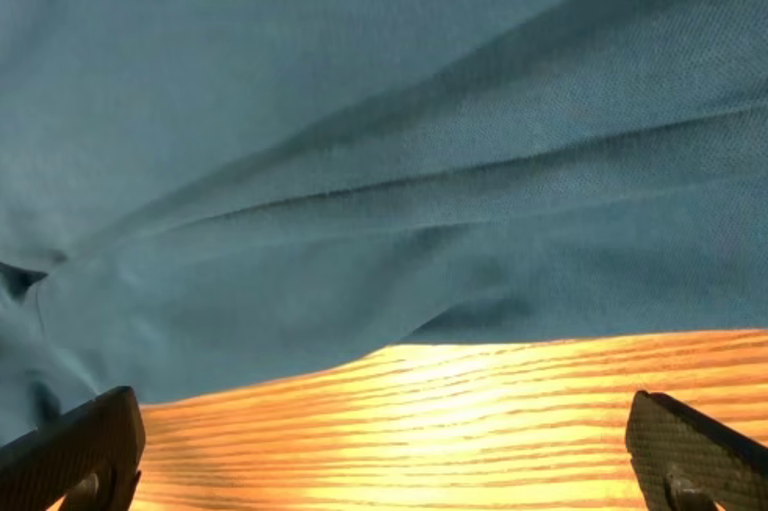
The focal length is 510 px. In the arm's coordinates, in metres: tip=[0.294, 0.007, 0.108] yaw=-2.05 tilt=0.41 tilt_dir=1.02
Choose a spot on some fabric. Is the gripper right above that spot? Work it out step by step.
Fabric: pixel (277, 160)
Spot straight below the gripper: (522, 209)
Error right in the picture ≈ -0.115 m
Error up in the picture ≈ 0.007 m
Picture right, in the arm's axes = (cos(yaw), sin(yaw)) = (cos(-2.05), sin(-2.05)) = (-0.461, -0.887)
Picture up, in the arm's axes = (-sin(yaw), cos(yaw)) = (0.887, -0.461)
Move = error right × picture right + error up × picture up = -0.115 × (-0.461, -0.887) + 0.007 × (0.887, -0.461) = (0.059, 0.099) m
Target = tip + move = (0.294, 0.007) + (0.059, 0.099) = (0.353, 0.106) m
Length of the move = √(0.059² + 0.099²) = 0.115 m
Lined up (within 0.02 m)? 0.115 ≥ 0.02, so no
